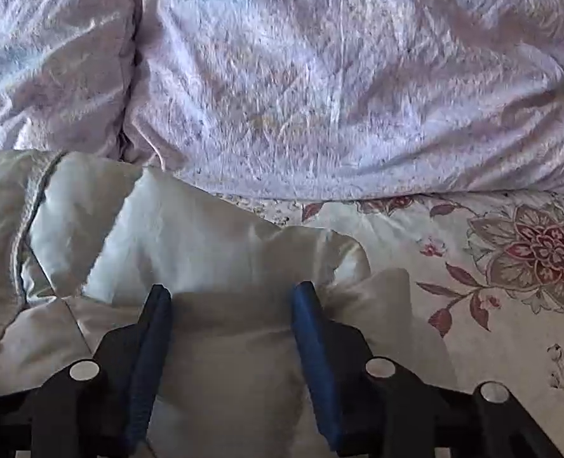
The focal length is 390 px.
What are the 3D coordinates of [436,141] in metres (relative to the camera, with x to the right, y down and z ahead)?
(0.155, -0.083, 0.360)

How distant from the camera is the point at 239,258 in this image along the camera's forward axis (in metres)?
0.123

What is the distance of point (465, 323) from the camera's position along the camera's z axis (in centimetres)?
27.6

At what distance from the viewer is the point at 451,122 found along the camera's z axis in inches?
13.92

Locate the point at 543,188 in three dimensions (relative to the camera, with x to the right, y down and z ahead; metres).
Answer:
(0.320, -0.041, 0.396)

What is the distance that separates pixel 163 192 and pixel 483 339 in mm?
258

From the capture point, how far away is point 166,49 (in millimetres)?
366

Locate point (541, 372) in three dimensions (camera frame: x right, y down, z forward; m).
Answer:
(0.202, 0.113, 0.237)

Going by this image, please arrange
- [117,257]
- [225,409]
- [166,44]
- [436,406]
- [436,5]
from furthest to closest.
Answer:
[166,44] > [436,5] > [117,257] > [225,409] > [436,406]

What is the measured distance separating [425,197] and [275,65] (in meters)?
0.203

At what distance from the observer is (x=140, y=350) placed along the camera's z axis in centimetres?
8.0

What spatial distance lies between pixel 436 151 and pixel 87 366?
369mm

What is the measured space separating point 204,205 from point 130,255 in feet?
0.098

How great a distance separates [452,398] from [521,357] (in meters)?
0.241

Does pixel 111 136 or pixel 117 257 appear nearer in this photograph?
pixel 117 257

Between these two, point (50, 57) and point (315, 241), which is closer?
point (315, 241)

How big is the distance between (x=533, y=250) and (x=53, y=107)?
52.2cm

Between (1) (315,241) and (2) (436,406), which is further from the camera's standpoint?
(1) (315,241)

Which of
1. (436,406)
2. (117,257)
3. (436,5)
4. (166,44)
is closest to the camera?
(436,406)

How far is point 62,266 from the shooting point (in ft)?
0.361

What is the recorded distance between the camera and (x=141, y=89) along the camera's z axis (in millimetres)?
385

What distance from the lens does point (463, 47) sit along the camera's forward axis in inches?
12.97

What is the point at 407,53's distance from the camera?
326 millimetres
